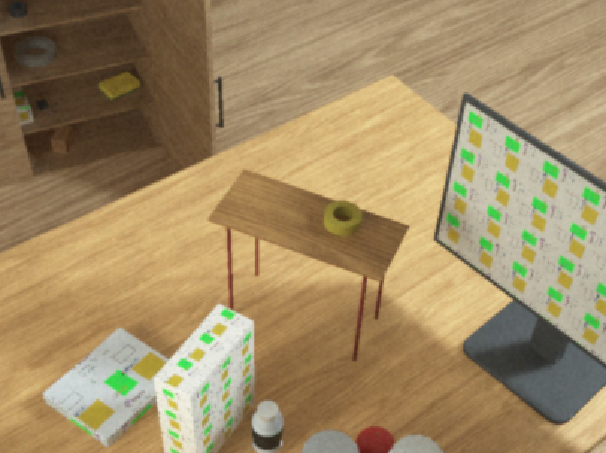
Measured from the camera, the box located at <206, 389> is 1.3 m away.
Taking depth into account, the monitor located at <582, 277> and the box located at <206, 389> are 0.6 m apart.
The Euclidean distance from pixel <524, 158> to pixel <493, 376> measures 0.4 m.
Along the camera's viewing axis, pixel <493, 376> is 1.5 m out.
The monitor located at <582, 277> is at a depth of 1.4 m.
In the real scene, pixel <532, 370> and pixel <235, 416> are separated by 0.5 m, point to point.
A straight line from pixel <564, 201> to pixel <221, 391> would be 0.6 m long.
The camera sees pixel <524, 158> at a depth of 1.3 m.
